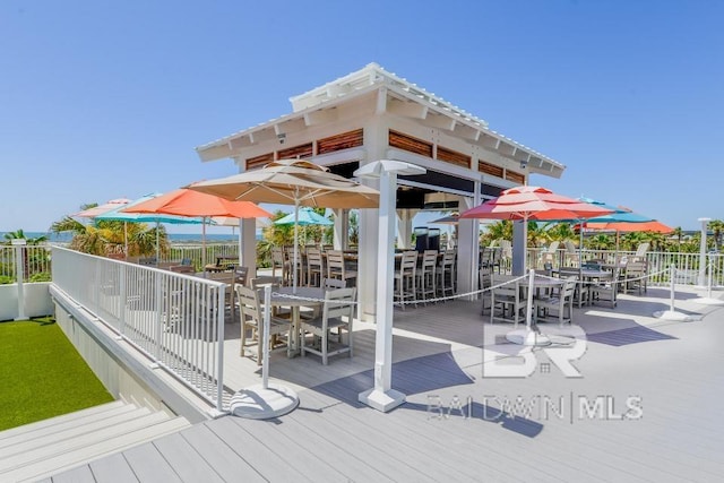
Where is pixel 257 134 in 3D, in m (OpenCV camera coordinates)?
(-2.34, -2.41, 7.92)

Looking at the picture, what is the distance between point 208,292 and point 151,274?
174 centimetres

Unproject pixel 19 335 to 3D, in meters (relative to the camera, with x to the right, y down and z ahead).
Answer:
(-8.00, 2.19, 8.27)

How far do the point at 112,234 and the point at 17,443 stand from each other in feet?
32.3

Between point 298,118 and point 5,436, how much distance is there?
5.94 metres

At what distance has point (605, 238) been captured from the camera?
1981 centimetres

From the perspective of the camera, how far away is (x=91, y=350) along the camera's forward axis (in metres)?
6.48

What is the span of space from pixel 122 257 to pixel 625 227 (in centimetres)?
1443

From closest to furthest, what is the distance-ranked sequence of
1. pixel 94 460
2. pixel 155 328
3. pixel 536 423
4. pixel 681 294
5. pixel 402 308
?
pixel 94 460 < pixel 536 423 < pixel 155 328 < pixel 402 308 < pixel 681 294

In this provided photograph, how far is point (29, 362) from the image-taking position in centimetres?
660

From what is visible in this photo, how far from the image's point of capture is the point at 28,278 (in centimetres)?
1016

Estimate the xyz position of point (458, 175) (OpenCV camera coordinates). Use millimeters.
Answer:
(2157, -1463, 7891)

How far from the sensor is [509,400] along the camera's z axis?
129 inches

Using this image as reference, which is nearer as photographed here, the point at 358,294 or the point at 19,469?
the point at 19,469

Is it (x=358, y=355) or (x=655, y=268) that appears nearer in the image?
(x=358, y=355)

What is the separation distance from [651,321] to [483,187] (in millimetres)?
4348

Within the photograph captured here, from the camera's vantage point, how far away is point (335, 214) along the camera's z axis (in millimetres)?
10945

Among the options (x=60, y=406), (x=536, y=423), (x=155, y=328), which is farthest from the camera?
(x=60, y=406)

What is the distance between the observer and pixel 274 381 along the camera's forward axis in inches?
142

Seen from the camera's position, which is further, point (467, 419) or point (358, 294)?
point (358, 294)

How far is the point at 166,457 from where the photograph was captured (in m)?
2.35

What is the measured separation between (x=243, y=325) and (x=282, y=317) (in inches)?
33.7

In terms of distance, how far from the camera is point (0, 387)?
17.9 ft
